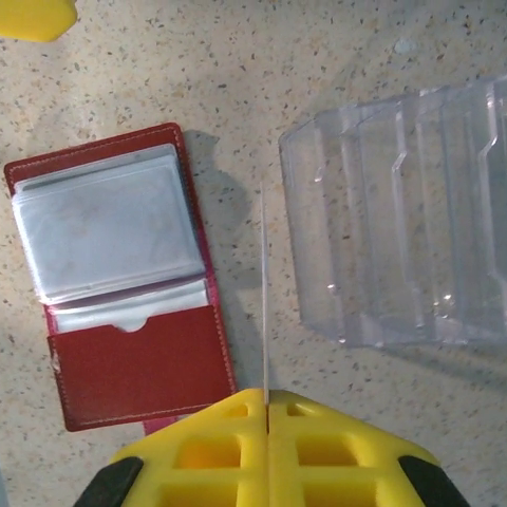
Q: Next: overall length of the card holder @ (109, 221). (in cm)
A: around 15.7 centimetres
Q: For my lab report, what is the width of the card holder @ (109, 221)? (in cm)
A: around 9.8 centimetres
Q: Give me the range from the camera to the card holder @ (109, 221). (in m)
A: around 0.220 metres
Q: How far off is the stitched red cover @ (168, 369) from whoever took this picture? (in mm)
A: around 231 millimetres
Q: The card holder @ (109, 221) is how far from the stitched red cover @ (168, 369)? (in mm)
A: around 87 millimetres
